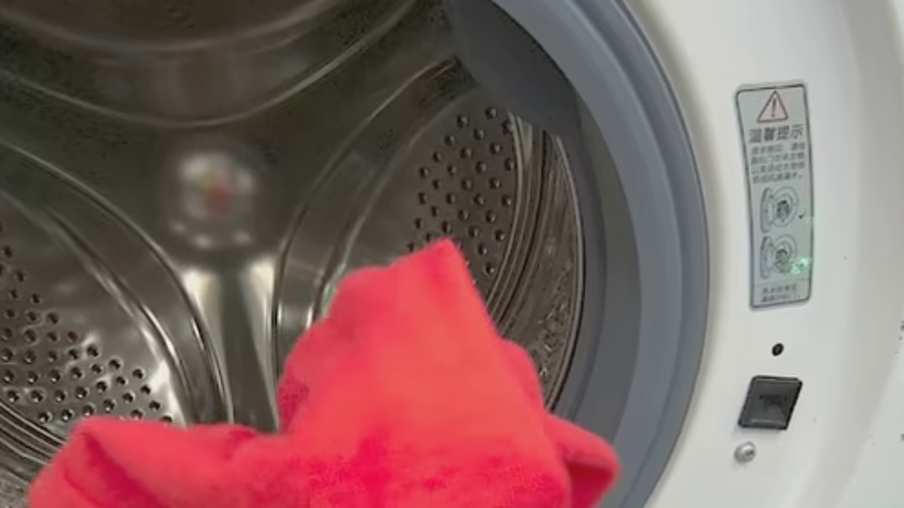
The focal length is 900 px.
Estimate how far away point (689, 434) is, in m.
0.330
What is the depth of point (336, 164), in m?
0.563
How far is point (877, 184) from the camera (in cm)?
29.5
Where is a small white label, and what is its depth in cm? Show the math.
Pixel: (777, 133)
Endpoints: (771, 86), (787, 302)
Apparent size = sqrt((787 - 771)^2 + (302 - 86)^2) = 217 px
True size ≈ 7.6 cm
Distance = focal length * true size / apparent size = 900 * 7.6 / 217 = 31.5 cm
